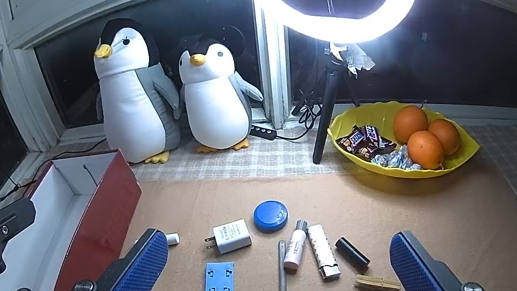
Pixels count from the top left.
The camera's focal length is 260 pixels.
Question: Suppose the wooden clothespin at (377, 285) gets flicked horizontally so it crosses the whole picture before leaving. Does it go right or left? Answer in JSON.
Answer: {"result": "left"}

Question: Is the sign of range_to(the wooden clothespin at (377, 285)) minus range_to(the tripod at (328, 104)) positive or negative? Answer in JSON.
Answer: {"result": "negative"}

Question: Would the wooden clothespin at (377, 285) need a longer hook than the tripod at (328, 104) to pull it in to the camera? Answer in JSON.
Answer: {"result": "no"}

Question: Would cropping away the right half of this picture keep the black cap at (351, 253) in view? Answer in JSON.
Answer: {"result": "no"}

